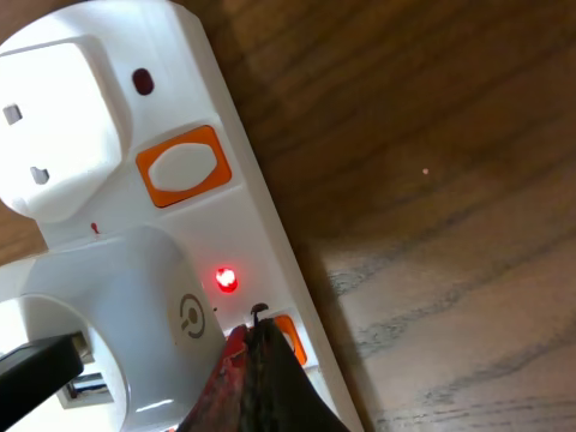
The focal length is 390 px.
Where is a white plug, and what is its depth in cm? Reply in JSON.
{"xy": [42, 119], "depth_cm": 10.2}
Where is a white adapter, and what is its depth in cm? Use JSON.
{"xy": [103, 124], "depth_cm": 9.6}
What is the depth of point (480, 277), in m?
0.105
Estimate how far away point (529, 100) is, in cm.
9.2
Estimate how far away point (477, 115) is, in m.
0.096
